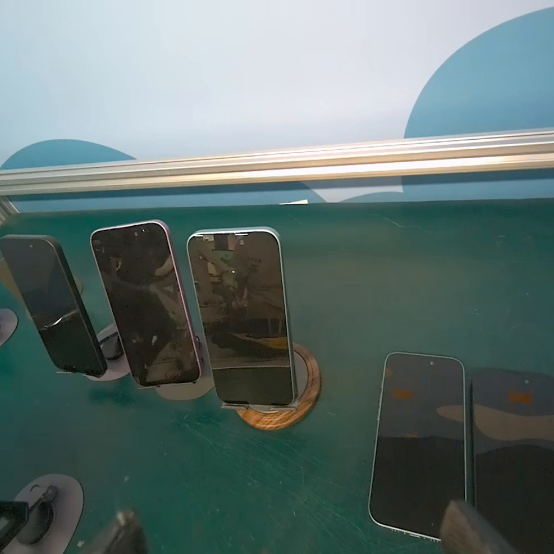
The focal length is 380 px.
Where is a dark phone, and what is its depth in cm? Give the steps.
Position in the image: (34, 256)
Edges: (26, 236), (80, 372)
Span in the image = √((80 − 26)² + (372 − 236)²) = 146 px
Actual span ≈ 14.3 cm
Depth = focal length × actual span ÷ span in the image = 380 × 14.3 ÷ 146 = 37.2 cm
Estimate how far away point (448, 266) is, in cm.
44.0
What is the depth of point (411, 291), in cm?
42.9
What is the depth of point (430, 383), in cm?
34.7
